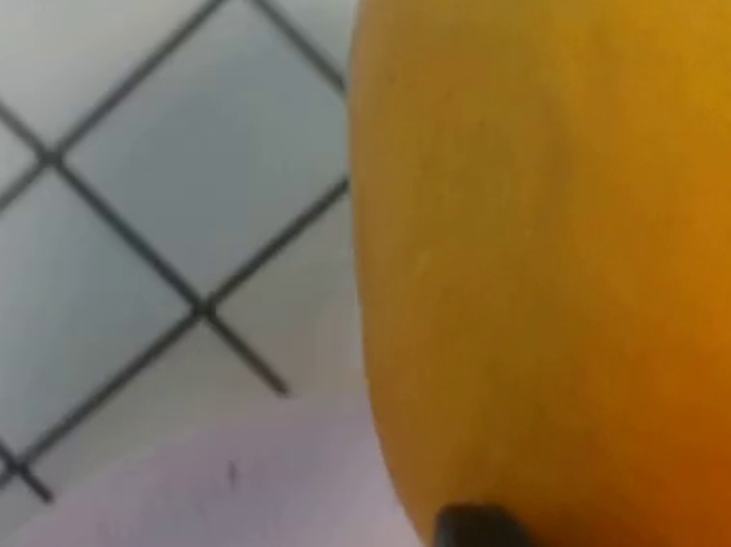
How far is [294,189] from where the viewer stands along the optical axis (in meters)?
0.22

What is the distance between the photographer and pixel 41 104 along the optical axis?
0.22 metres

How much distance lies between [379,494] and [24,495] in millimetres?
71

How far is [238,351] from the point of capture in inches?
8.80

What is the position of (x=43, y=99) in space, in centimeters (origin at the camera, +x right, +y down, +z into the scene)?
(-6.1, -3.3, 22.1)

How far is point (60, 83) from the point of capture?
22.1 cm

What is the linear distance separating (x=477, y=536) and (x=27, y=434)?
14.7 centimetres

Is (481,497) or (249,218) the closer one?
(481,497)

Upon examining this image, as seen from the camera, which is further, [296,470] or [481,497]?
[296,470]

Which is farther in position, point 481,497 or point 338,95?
point 338,95

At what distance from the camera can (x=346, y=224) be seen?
22.0 centimetres

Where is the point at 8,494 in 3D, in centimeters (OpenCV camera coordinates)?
(-7.1, 4.4, 22.7)

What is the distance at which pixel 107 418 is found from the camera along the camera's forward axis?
0.739 ft

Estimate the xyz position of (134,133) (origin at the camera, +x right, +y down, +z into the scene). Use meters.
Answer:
(-0.044, -0.026, 0.221)

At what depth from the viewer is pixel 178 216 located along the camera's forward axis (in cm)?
22.1

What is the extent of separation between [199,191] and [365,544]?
75mm

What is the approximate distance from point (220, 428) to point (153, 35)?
0.246 feet

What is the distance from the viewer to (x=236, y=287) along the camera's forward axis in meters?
0.22

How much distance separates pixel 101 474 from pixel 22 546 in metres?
0.02

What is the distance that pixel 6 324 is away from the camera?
22.4 cm
